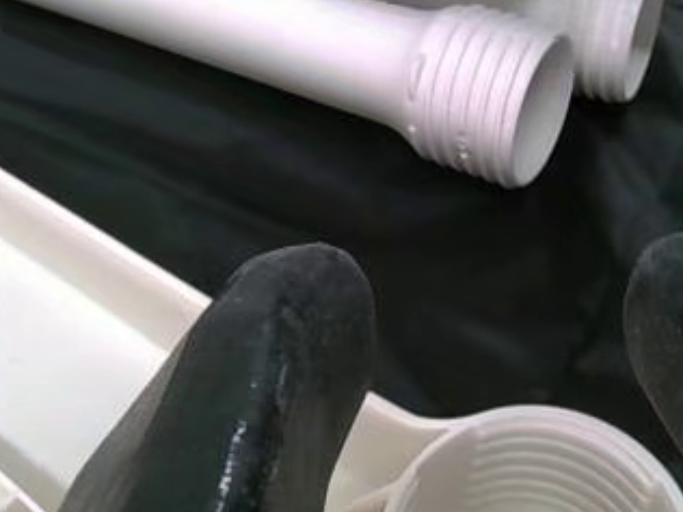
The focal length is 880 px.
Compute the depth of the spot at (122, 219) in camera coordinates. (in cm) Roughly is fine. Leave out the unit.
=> 27
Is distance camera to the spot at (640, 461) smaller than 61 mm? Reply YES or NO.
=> NO
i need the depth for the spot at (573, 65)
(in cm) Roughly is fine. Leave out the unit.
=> 24
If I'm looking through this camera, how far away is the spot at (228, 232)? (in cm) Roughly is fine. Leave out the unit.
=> 26
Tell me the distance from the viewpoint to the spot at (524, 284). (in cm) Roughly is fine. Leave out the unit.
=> 24
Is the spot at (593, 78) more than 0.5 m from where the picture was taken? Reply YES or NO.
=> NO
